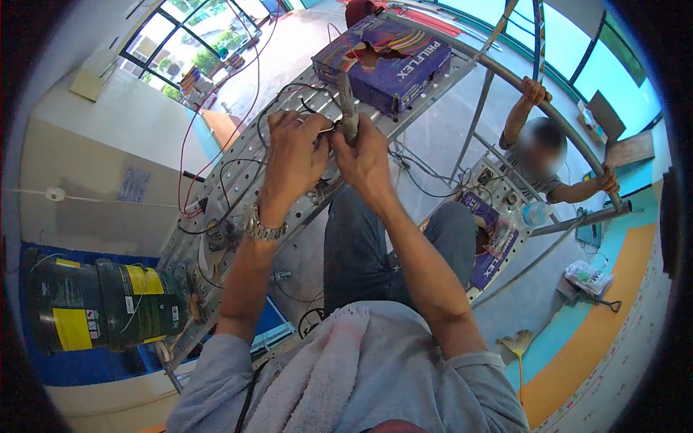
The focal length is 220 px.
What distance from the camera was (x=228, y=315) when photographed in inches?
12.67

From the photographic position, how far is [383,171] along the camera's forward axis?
0.298 m

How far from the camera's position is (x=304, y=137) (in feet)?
0.873

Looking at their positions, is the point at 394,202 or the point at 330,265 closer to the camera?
the point at 394,202

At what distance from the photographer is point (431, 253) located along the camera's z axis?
31.6cm

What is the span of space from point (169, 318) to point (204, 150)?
6.439 ft

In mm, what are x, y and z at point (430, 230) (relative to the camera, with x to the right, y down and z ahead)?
(261, 31, 597)

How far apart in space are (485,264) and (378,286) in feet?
1.377

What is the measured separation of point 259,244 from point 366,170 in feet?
0.598

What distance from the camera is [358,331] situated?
317mm

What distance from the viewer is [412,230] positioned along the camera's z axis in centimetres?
31.1

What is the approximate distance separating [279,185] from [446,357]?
347 millimetres

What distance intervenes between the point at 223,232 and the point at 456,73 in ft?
2.475

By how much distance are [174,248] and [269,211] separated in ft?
2.064

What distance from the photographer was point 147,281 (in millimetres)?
475

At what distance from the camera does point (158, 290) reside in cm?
50.6

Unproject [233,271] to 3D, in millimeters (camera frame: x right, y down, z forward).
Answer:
(-171, 83, 324)

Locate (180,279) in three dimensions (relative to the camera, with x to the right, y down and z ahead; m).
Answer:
(-0.556, 0.206, 0.609)

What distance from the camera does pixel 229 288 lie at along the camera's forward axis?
1.071ft

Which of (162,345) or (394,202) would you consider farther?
(162,345)
